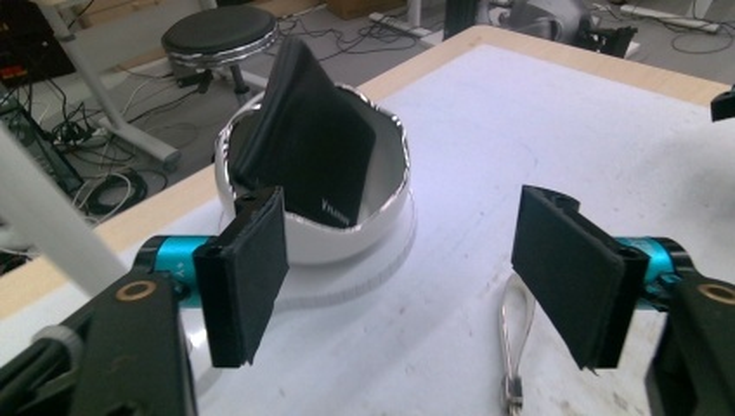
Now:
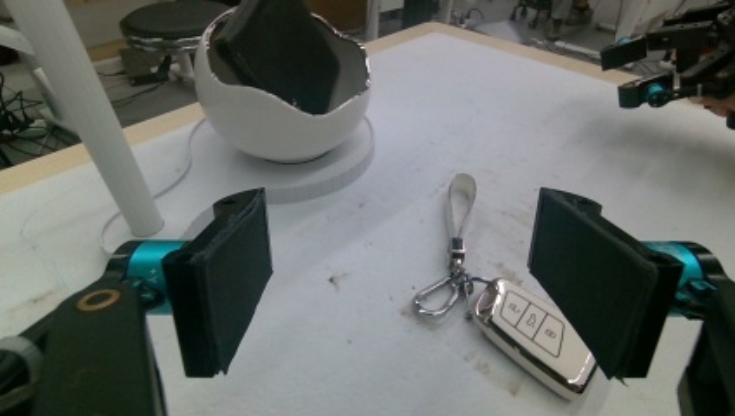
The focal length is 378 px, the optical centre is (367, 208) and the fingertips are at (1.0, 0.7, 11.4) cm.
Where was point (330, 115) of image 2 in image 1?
[361, 227]
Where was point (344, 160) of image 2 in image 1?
[382, 252]
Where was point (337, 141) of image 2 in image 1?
[373, 239]
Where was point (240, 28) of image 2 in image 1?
[256, 149]
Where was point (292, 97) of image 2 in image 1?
[320, 197]
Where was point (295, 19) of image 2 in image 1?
[321, 103]
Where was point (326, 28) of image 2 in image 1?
[357, 98]
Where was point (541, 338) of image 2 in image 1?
out of view
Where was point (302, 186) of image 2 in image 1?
[336, 292]
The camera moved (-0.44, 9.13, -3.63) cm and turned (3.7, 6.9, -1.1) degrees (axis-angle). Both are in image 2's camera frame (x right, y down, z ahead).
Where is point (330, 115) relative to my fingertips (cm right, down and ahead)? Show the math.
In image 1: (361, 227)
Lens distortion: small
Corrected for the turn = (361, 227) rotated by (-3.7, -6.9, 1.1) degrees = (314, 251)
Parallax in y = 251 - 115 = 136 px
Pixels from centre = 251 - 208 = 43 px
Depth = (focal length * move down - pixels from centre * move ahead) / parallax = (378 * 9.13 - 43 * (-3.63)) / 136 = (3451.14 - (-156.09)) / 136 = 3607.23 / 136 = 26.5 cm
Right of the camera = (x - centre x) * depth / focal length = (330 - 367) * 26.5 / 378 = -2.6 cm
Down from the camera = (y - centre y) * depth / focal length = (115 - 208) * 26.5 / 378 = -6.5 cm
Offset = (right, down, depth) - fingertips = (-2.6, -6.5, 26.5) - (1.0, 0.7, 11.4) = (-3.6, -7.2, 15.1) cm
If I closed now, would that point be between the fingertips? no
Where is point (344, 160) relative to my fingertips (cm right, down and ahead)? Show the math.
In image 1: (382, 252)
Lens distortion: small
Corrected for the turn = (382, 252) rotated by (-3.7, -6.9, 1.1) degrees = (335, 277)
Parallax in y = 277 - 160 = 117 px
Pixels from centre = 277 - 208 = 69 px
Depth = (focal length * move down - pixels from centre * move ahead) / parallax = (378 * 9.13 - 69 * (-3.63)) / 117 = (3451.14 - (-250.47)) / 117 = 3701.61 / 117 = 31.6 cm
Right of the camera = (x - centre x) * depth / focal length = (344 - 367) * 31.6 / 378 = -1.9 cm
Down from the camera = (y - centre y) * depth / focal length = (160 - 208) * 31.6 / 378 = -4.0 cm
Offset = (right, down, depth) - fingertips = (-1.9, -4.0, 31.6) - (1.0, 0.7, 11.4) = (-2.9, -4.7, 20.2) cm
If I closed now, would that point be between the fingertips? no
